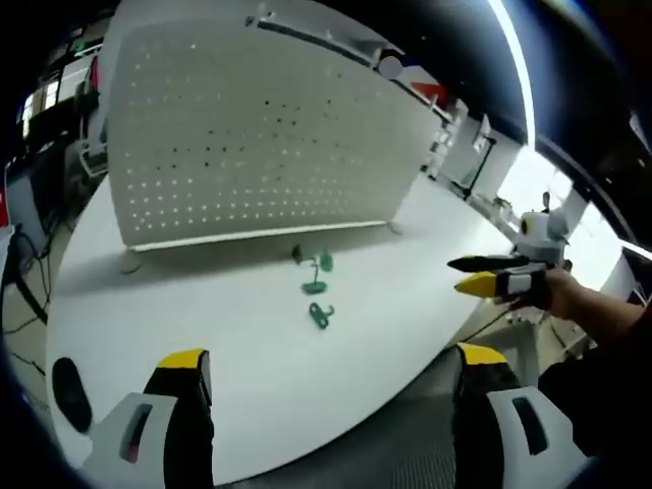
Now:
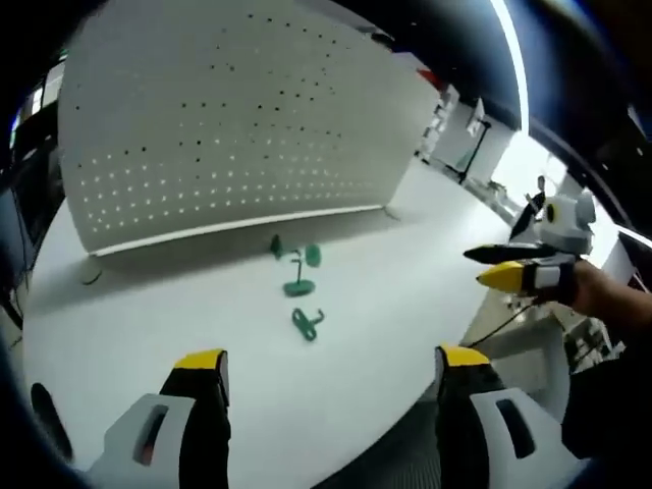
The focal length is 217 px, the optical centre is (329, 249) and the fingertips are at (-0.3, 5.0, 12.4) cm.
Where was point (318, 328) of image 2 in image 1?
[330, 319]
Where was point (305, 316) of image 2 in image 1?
[320, 308]
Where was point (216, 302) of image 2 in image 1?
[247, 296]
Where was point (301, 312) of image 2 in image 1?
[316, 305]
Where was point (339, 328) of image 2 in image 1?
[348, 323]
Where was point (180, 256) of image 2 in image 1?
[215, 257]
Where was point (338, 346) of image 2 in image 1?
[346, 336]
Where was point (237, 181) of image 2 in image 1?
[266, 197]
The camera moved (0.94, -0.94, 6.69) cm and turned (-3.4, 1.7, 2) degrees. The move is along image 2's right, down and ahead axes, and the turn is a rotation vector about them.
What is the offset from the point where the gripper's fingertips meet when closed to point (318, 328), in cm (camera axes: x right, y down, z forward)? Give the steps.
In image 1: (330, 319)
Lens distortion: small
Corrected for the turn = (330, 319) rotated by (3.4, -1.7, -2) degrees = (326, 305)
Shift in y = 305 − 328 = -23 px
Pixels from centre = 305 − 249 = 56 px
Depth = (focal length × move down − pixels from centre × move ahead) / shift = (217 × (-0.94) − 56 × 6.69) / (-23) = (-203.98 − 374.64) / (-23) = -578.62 / (-23) = 25.2 cm
Right of the camera ≈ -1.4 cm
Down from the camera ≈ 9.6 cm
From the fingertips = (right, down, depth) − fingertips = (-1.4, 9.6, 25.2) − (-0.3, 5.0, 12.4) = (-1.1, 4.6, 12.8) cm
Between the fingers? no
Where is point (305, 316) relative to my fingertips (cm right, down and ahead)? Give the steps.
In image 1: (320, 308)
Lens distortion: small
Corrected for the turn = (320, 308) rotated by (3.4, -1.7, -2) degrees = (316, 295)
Shift in y = 295 − 316 = -21 px
Pixels from centre = 295 − 249 = 46 px
Depth = (focal length × move down − pixels from centre × move ahead) / shift = (217 × (-0.94) − 46 × 6.69) / (-21) = (-203.98 − 307.74) / (-21) = -511.72 / (-21) = 24.4 cm
Right of the camera ≈ -2.9 cm
Down from the camera ≈ 7.9 cm
From the fingertips = (right, down, depth) − fingertips = (-2.9, 7.9, 24.4) − (-0.3, 5.0, 12.4) = (-2.6, 2.9, 12.0) cm
Between the fingers? no
